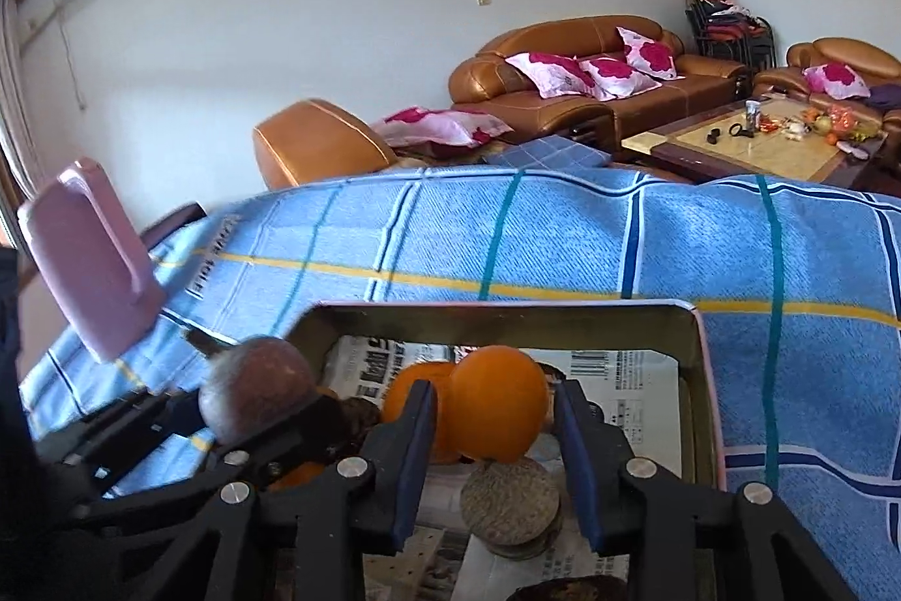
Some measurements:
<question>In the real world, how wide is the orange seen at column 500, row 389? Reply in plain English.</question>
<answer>The orange seen at column 500, row 389 has a width of 0.026 metres.</answer>
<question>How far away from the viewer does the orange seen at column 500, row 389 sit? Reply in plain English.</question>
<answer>As far as I can tell, the orange seen at column 500, row 389 is 0.102 metres from the camera.</answer>
